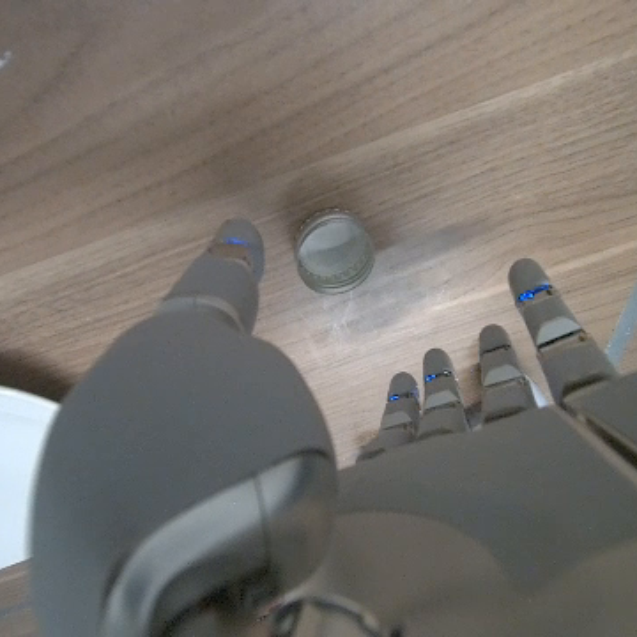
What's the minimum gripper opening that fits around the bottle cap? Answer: ~1.6 inches
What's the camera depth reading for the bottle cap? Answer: ~8.0 inches
